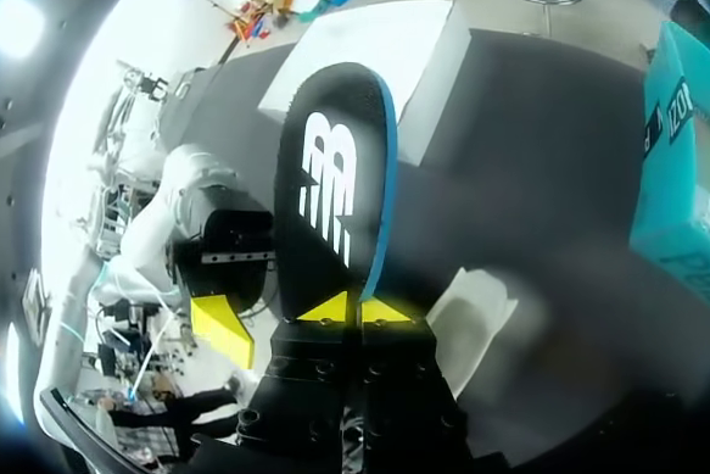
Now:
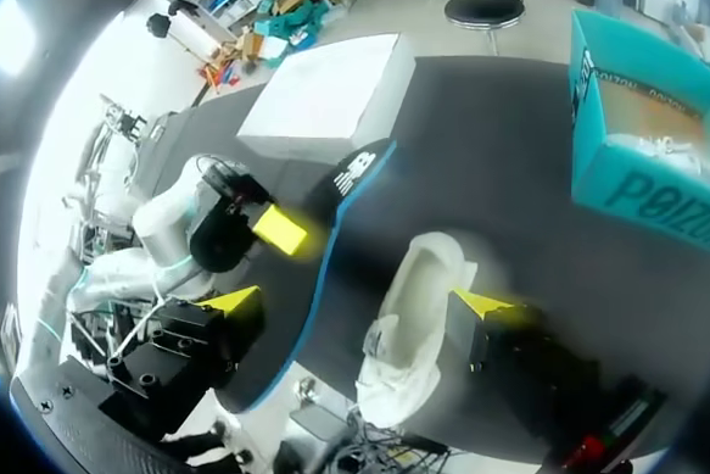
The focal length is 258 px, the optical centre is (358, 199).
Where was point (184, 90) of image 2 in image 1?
[212, 45]
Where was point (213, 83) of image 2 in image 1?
[243, 37]
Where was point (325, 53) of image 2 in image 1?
[364, 15]
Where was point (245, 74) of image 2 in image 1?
[276, 28]
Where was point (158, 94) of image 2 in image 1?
[184, 50]
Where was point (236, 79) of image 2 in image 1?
[267, 33]
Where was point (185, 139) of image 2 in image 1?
[208, 103]
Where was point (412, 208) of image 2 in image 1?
[456, 222]
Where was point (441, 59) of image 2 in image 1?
[501, 36]
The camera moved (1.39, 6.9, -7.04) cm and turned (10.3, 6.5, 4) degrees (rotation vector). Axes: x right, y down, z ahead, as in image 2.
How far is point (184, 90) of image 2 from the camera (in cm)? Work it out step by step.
Same point in image 1: (212, 45)
Lens distortion: too large to triangulate
Estimated depth: about 350.7 cm
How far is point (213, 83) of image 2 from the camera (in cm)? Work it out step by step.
Same point in image 1: (243, 37)
Lens distortion: too large to triangulate
Estimated depth: about 367.1 cm
